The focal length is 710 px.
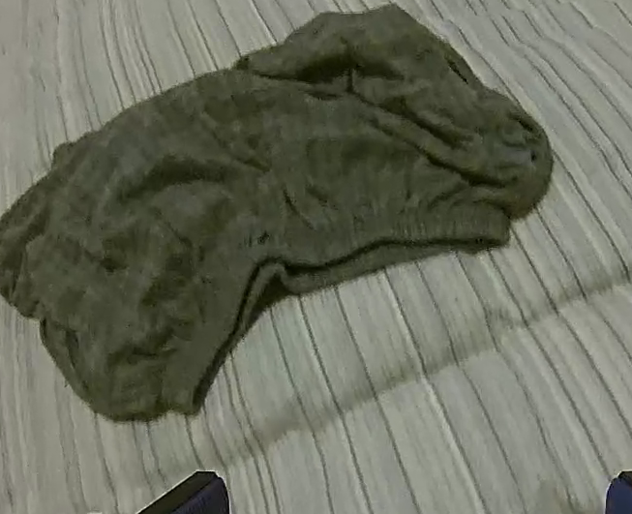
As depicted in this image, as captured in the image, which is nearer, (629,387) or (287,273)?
(629,387)

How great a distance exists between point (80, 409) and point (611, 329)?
13.43 inches

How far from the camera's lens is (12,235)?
0.56 metres

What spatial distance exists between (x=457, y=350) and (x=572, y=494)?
113 millimetres

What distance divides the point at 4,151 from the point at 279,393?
0.40m

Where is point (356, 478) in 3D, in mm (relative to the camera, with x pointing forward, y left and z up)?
(384, -21, -122)

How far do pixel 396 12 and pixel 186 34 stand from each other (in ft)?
0.70

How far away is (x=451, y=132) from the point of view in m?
0.47

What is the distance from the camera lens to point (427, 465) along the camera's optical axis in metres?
0.38

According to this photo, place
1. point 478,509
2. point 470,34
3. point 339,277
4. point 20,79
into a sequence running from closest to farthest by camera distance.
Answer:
point 478,509 < point 339,277 < point 470,34 < point 20,79

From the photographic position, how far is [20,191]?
60.8cm

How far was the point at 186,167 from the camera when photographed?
20.27 inches

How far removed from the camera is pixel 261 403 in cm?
42.3

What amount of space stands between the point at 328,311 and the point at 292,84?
0.19 m

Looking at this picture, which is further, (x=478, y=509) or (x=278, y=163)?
(x=278, y=163)

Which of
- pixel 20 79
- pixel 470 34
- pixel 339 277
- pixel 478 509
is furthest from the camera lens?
pixel 20 79

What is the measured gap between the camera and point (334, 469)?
391 millimetres

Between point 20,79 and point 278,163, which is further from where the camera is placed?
point 20,79

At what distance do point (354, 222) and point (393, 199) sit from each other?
29 millimetres

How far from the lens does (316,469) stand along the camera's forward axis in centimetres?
39.4

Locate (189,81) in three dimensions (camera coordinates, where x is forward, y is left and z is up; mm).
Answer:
(557, 102, 140)

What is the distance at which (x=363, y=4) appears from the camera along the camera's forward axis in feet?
1.98

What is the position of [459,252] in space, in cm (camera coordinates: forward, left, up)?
(44.2, -8.9, 0.3)
